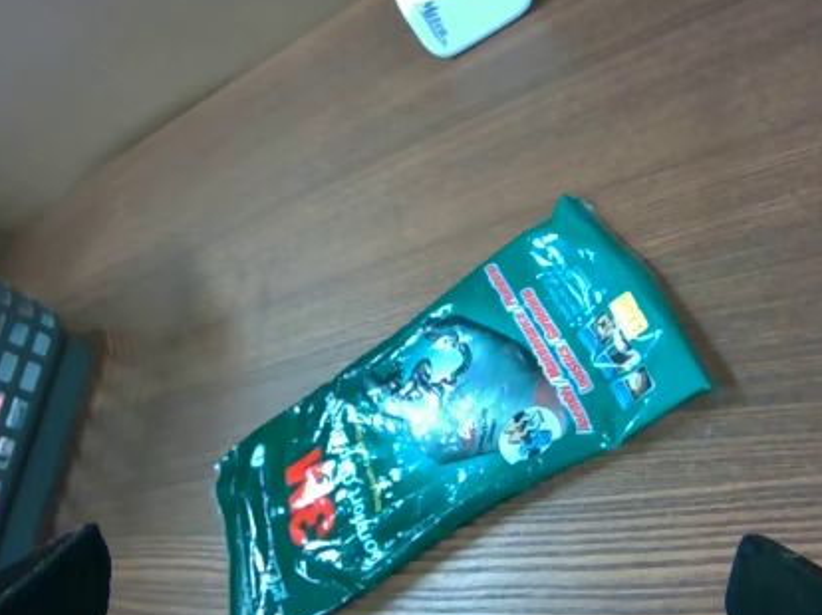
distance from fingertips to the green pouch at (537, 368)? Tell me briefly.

Looks like 9.3 inches.

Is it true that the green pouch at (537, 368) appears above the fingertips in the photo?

Yes.

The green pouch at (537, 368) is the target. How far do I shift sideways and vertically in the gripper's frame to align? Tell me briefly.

Shift 2.3 inches right and 3.2 inches down.

